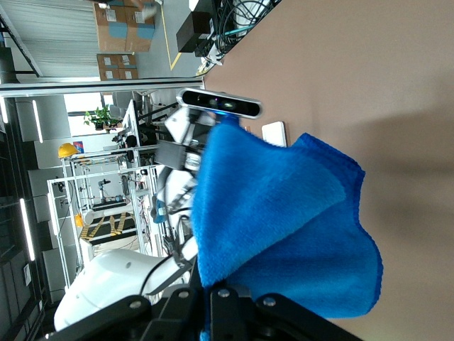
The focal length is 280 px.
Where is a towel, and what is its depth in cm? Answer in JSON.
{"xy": [278, 229], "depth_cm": 14.7}
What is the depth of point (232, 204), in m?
0.155
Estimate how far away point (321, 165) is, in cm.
16.6
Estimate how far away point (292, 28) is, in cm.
71.2
